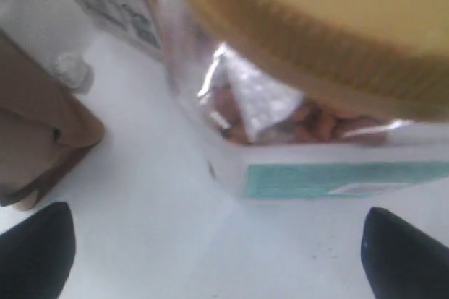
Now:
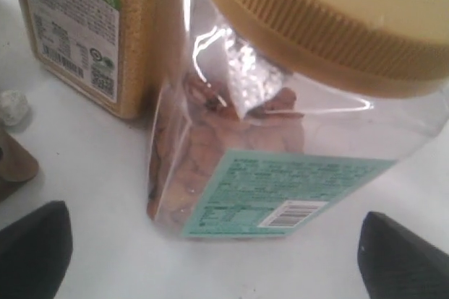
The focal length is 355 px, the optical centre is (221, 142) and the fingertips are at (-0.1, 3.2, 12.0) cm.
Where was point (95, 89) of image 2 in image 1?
[142, 42]
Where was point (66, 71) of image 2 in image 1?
[112, 26]
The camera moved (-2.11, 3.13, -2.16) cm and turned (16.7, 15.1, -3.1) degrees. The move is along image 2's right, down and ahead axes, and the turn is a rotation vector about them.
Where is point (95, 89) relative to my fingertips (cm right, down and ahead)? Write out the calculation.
In image 1: (142, 42)
Lens distortion: small
Corrected for the turn = (142, 42) rotated by (-16.7, -15.1, 3.1) degrees = (44, 137)
Parallax in x = 44 - 95 = -51 px
Pixels from centre = 44 - 221 = -177 px
Depth = (focal length × move right - pixels from centre × move ahead) / parallax = (355 × (-2.11) - (-177) × (-2.16)) / (-51) = (-749.05 - 382.32) / (-51) = -1131.37 / (-51) = 22.2 cm
Right of the camera = (x - centre x) × depth / focal length = (95 - 221) × 22.2 / 355 = -7.9 cm
Down from the camera = (y - centre y) × depth / focal length = (89 - 142) × 22.2 / 355 = -3.3 cm
Offset = (right, down, depth) - fingertips = (-7.9, -3.3, 22.2) - (-0.1, 3.2, 12.0) = (-7.8, -6.5, 10.2) cm
Would the fingertips close on that exact spot? no
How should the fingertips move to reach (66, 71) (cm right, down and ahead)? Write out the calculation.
In image 1: (112, 26)
Lens distortion: small
Corrected for the turn = (112, 26) rotated by (-16.7, -15.1, 3.1) degrees = (12, 118)
Parallax in x = 12 - 66 = -54 px
Pixels from centre = 12 - 221 = -209 px
Depth = (focal length × move right - pixels from centre × move ahead) / parallax = (355 × (-2.11) - (-209) × (-2.16)) / (-54) = (-749.05 - 451.44) / (-54) = -1200.49 / (-54) = 22.2 cm
Right of the camera ≈ -9.5 cm
Down from the camera ≈ -4.4 cm
Offset = (right, down, depth) - fingertips = (-9.5, -4.4, 22.2) - (-0.1, 3.2, 12.0) = (-9.4, -7.6, 10.2) cm
Would the fingertips close on that exact spot? no
